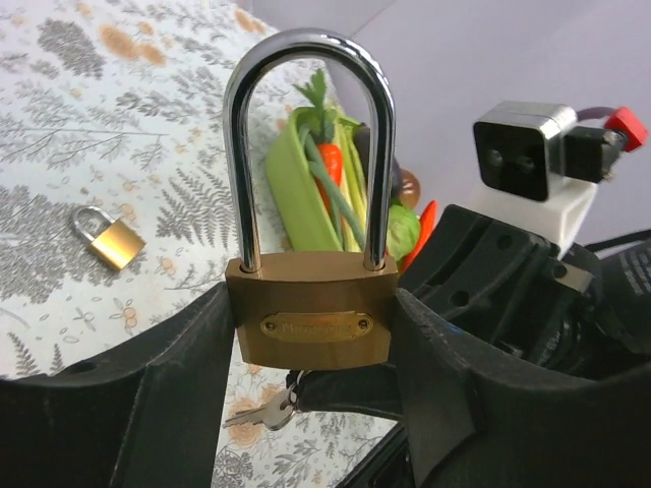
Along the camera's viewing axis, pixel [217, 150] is 48.2 cm out.
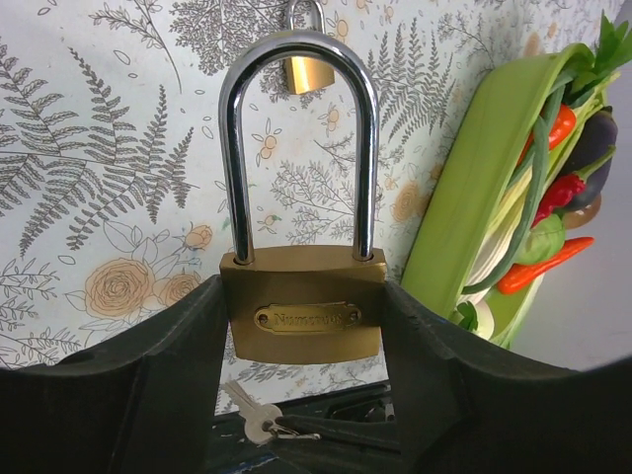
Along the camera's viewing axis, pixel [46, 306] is 20.8 cm out.
